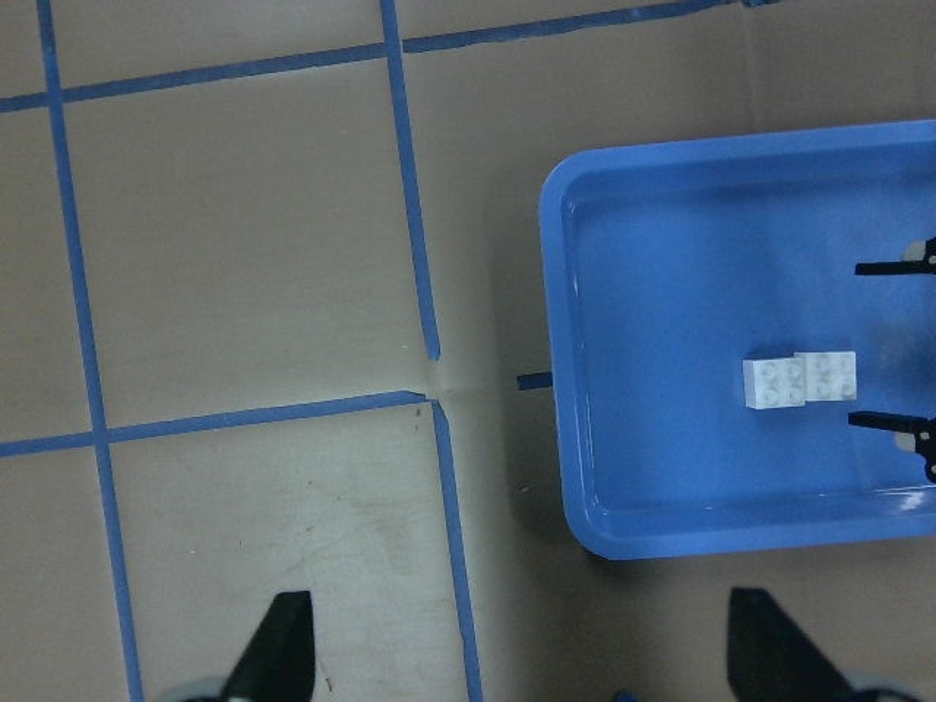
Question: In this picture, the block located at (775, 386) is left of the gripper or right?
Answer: The block located at (775, 386)? right.

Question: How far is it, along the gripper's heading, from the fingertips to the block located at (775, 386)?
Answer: 0.285 m or so.

